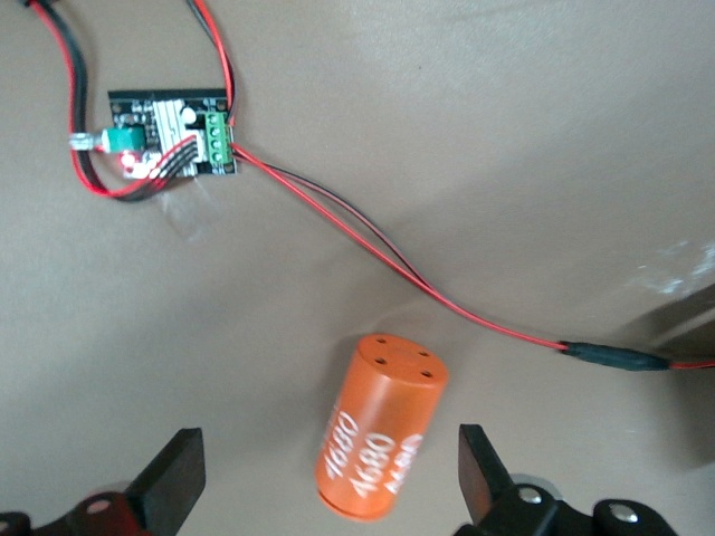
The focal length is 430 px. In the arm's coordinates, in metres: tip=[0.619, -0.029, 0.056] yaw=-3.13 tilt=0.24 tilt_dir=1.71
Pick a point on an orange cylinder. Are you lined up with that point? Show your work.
Orange cylinder: at (396, 380)
Going straight down, the gripper lands at: (337, 351)
Offset right in the picture ≈ 0.027 m
Offset up in the picture ≈ 0.007 m (measured in the arm's xy plane; from this camera angle, the point appears below the landing spot)
Picture right, in the arm's axes = (cos(yaw), sin(yaw)) = (cos(-3.13), sin(-3.13)) = (-1.000, -0.012)
Picture up, in the arm's axes = (-sin(yaw), cos(yaw)) = (0.012, -1.000)
Move = offset right × picture right + offset up × picture up = 0.027 × (-1.000, -0.012) + 0.007 × (0.012, -1.000) = (-0.027, -0.007) m
Goal = tip + move = (0.619, -0.029) + (-0.027, -0.007) = (0.592, -0.036) m
Length of the move = √((-0.027)² + (-0.007)²) = 0.028 m
Lined up (within 0.02 m)? 0.028 ≥ 0.02, so no
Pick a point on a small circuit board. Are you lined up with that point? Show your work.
Small circuit board: at (152, 120)
Going straight down, the gripper lands at: (337, 351)
Offset right in the picture ≈ -0.071 m
Offset up in the picture ≈ 0.116 m
Picture right, in the arm's axes = (cos(yaw), sin(yaw)) = (cos(-3.13), sin(-3.13)) = (-1.000, -0.012)
Picture up, in the arm's axes = (-sin(yaw), cos(yaw)) = (0.012, -1.000)
Move = offset right × picture right + offset up × picture up = -0.071 × (-1.000, -0.012) + 0.116 × (0.012, -1.000) = (0.072, -0.115) m
Goal = tip + move = (0.619, -0.029) + (0.072, -0.115) = (0.691, -0.144) m
Length of the move = √(0.072² + (-0.115)²) = 0.136 m
Lined up (within 0.02 m)? 0.136 ≥ 0.02, so no
